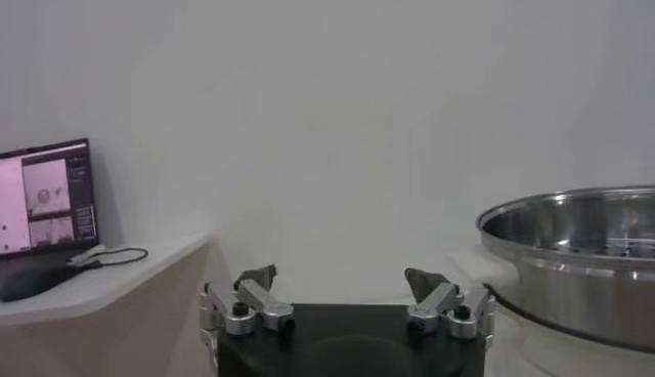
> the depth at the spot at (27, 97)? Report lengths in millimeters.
793 millimeters
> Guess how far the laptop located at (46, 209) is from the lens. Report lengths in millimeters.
765 millimeters
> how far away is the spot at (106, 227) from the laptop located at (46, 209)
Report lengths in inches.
5.1 inches
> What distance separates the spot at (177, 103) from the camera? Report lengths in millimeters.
751 millimeters
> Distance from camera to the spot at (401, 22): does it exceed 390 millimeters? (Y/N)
Y
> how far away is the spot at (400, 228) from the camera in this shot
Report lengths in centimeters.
72.0 centimeters
